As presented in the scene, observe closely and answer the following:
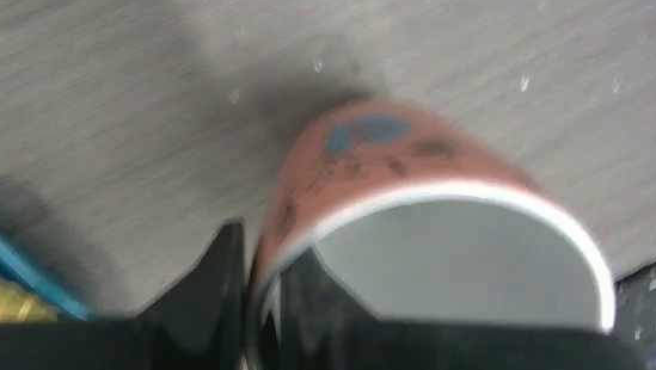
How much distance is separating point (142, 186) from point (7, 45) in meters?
0.068

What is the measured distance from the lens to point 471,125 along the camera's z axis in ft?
0.759

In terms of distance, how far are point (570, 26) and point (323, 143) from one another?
5.47 inches

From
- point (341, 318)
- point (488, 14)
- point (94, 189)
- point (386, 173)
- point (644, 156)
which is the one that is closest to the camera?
point (341, 318)

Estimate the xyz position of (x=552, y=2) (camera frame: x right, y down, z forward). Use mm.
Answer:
(92, -76, 223)

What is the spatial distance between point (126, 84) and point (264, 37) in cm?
5.3

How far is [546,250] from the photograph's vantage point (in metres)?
0.139

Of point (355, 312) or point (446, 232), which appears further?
point (446, 232)

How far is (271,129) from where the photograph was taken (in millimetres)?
202

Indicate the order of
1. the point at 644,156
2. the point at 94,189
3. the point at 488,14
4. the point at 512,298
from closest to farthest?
the point at 512,298
the point at 94,189
the point at 488,14
the point at 644,156

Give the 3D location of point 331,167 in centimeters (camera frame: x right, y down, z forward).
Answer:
(0.0, -0.4, 13.0)

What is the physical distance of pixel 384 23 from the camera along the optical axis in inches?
7.94

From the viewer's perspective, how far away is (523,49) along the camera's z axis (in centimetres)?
22.6

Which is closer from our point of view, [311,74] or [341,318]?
[341,318]

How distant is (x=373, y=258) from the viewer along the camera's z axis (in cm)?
18.0

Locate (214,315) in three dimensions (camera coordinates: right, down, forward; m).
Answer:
(-0.018, 0.020, 0.079)

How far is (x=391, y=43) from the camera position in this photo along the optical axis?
0.206m

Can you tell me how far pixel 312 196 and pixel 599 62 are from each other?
0.600 ft

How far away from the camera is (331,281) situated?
0.325 feet

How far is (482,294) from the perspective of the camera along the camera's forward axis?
0.528 feet

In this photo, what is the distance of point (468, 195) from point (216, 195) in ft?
0.397

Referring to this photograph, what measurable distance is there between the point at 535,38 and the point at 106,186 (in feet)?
0.610

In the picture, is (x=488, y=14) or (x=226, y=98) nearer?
(x=226, y=98)
